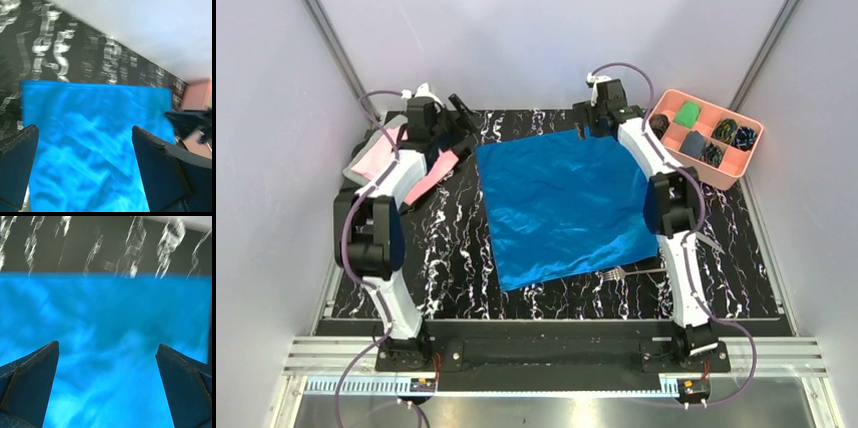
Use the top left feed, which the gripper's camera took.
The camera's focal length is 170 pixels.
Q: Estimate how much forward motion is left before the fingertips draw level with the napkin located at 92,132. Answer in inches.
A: 4 in
